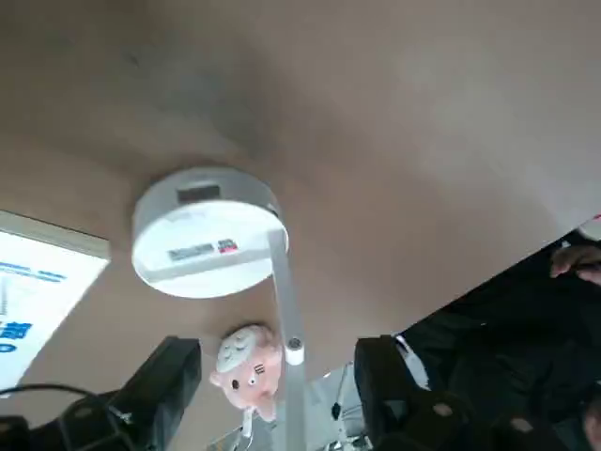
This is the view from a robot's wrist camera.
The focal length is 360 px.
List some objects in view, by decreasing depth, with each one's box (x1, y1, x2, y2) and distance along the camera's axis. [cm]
pink plush toy: [209, 325, 283, 422], 40.9 cm
white box: [0, 210, 110, 389], 26.6 cm
white round lamp: [132, 167, 305, 451], 25.5 cm

